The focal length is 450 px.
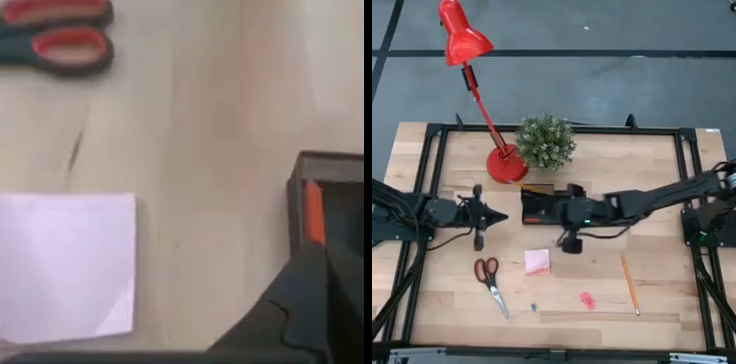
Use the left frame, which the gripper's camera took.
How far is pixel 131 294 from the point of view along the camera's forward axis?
0.745 ft

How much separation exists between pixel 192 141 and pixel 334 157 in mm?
89

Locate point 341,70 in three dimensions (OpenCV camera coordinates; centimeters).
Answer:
(11.3, -8.0, 30.3)

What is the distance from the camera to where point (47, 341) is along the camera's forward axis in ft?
0.712

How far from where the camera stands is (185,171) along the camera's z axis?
267mm

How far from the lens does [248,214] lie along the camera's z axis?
0.253 m

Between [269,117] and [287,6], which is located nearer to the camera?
[269,117]

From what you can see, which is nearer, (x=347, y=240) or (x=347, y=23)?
(x=347, y=240)

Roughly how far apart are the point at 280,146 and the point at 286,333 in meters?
0.222

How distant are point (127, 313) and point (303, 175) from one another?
113mm

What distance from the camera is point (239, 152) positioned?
0.272 metres

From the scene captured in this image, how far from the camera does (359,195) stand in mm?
245

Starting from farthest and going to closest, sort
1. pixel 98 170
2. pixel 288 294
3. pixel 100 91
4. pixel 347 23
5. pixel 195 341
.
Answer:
1. pixel 347 23
2. pixel 100 91
3. pixel 98 170
4. pixel 195 341
5. pixel 288 294

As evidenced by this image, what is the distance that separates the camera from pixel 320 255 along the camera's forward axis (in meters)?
0.092

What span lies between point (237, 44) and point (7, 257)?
19.8cm

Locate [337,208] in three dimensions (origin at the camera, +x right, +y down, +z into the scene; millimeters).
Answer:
(89, 15, 245)

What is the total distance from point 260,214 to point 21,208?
0.123m

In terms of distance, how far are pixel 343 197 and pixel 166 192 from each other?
0.338 feet

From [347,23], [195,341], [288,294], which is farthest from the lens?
[347,23]

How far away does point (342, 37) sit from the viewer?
0.319m

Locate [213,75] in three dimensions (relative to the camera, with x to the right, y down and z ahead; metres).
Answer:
(0.022, -0.072, 0.302)

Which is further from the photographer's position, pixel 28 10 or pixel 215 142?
pixel 28 10

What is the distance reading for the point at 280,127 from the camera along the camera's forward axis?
0.921 ft
